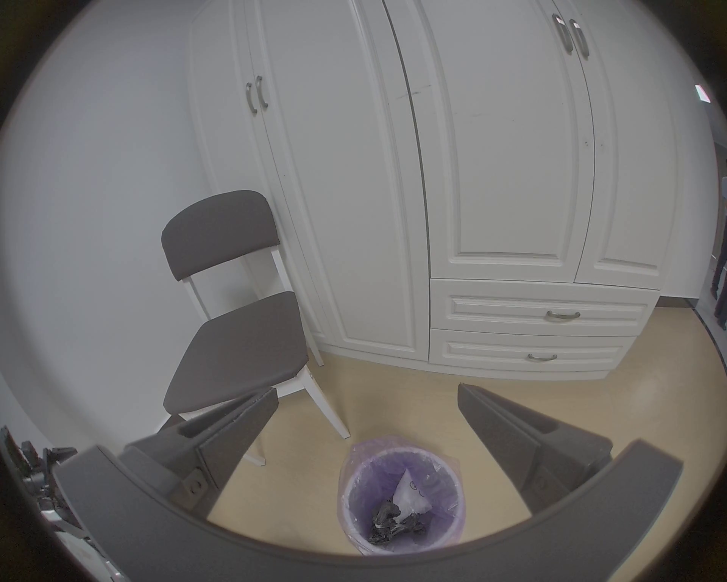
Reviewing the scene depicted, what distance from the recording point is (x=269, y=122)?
1.344 feet

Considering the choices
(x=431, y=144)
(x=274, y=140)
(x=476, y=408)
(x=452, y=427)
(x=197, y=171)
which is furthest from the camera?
(x=197, y=171)

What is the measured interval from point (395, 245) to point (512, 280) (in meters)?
0.319

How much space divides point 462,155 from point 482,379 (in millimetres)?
751

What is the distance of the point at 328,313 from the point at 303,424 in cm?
44.8

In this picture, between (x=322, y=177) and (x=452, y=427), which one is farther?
(x=452, y=427)

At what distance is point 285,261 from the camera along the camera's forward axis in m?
0.685

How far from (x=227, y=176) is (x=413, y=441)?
1.124m

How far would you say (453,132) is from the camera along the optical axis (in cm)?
30.7

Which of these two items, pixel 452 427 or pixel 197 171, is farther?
pixel 197 171

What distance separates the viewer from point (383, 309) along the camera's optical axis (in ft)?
2.107

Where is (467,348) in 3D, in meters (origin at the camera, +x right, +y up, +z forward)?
(0.349, -0.187, 0.595)

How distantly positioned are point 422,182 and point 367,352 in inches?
26.52

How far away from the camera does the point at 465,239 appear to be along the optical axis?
1.390 ft

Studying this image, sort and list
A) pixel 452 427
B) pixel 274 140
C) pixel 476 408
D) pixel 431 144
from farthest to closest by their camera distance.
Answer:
pixel 452 427 > pixel 274 140 > pixel 431 144 > pixel 476 408

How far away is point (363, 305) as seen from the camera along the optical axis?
26.06 inches

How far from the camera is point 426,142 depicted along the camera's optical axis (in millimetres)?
338

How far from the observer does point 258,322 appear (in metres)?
0.509

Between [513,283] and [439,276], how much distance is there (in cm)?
19.5

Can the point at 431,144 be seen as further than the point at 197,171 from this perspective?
No

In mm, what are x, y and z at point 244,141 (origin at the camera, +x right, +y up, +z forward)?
(-378, 476, 464)

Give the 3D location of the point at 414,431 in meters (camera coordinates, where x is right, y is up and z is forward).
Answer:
(0.171, -0.468, 0.564)

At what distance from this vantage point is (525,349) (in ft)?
1.674
